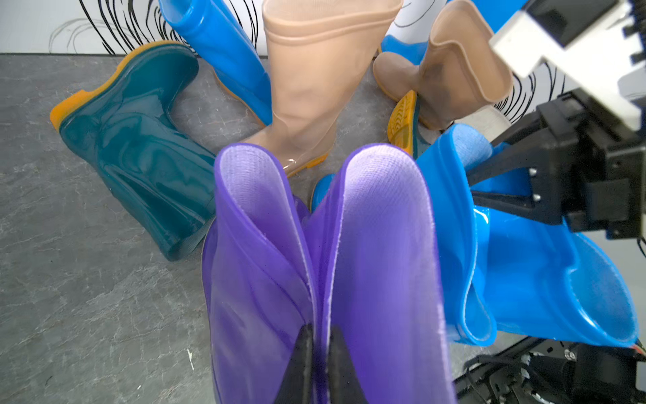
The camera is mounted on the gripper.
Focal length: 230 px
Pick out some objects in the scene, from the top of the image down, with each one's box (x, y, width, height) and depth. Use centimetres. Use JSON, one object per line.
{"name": "beige rain boot", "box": [244, 0, 159, 175], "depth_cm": 23.0}
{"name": "beige rain boot", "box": [373, 0, 140, 130], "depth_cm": 35.4}
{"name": "teal rain boot", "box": [50, 41, 165, 220], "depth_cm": 34.0}

